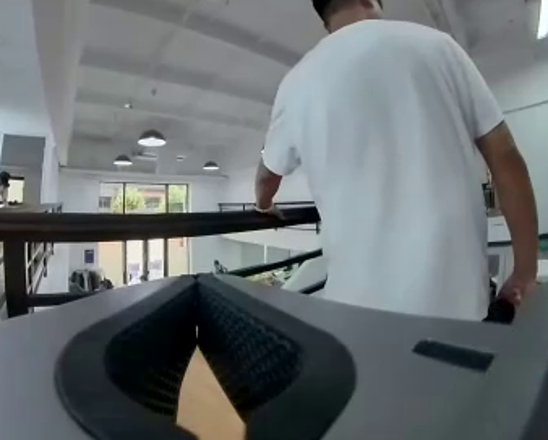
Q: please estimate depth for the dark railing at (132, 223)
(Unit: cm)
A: 64.2
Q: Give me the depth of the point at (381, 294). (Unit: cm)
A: 46.3
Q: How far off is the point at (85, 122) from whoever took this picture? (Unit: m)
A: 4.533
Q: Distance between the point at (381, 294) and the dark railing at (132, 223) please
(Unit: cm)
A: 63.9
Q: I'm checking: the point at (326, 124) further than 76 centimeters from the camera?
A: No
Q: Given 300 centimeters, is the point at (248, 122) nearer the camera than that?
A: No
